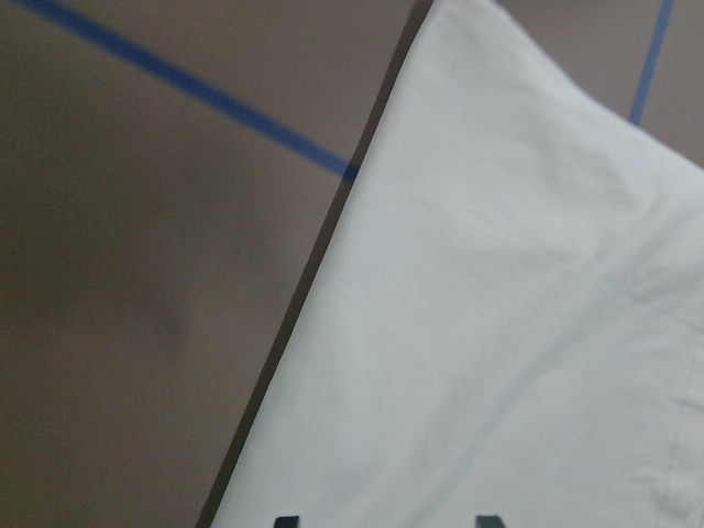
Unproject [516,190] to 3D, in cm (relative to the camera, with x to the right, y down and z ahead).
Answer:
(10.2, -4.8, 31.9)

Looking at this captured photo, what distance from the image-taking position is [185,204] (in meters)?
0.256

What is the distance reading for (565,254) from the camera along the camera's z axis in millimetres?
326

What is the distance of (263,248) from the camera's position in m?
0.269

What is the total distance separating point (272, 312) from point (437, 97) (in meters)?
0.163

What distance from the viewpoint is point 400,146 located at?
0.304m

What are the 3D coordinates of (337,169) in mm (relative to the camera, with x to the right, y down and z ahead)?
(-9, -54, 283)

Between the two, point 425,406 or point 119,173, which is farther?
point 425,406

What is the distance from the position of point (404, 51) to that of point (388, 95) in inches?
1.10

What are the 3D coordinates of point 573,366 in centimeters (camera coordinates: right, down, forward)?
(14.3, 6.5, 33.2)

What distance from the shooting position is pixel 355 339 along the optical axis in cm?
28.7

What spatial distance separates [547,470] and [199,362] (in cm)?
22.3

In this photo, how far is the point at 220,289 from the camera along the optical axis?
261mm

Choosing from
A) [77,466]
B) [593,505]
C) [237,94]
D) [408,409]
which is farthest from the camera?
[593,505]

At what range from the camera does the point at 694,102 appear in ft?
1.286

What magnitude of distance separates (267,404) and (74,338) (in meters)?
0.101

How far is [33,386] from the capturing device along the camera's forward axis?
23.3 centimetres

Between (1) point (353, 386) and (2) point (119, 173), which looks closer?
(2) point (119, 173)

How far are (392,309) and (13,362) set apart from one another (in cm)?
18.8

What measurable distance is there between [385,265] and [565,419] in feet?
0.514

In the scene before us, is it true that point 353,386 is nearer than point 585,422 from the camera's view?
Yes

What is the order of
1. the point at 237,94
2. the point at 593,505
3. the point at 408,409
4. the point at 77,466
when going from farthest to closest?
the point at 593,505 → the point at 408,409 → the point at 237,94 → the point at 77,466

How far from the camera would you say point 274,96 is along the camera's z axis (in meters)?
0.274
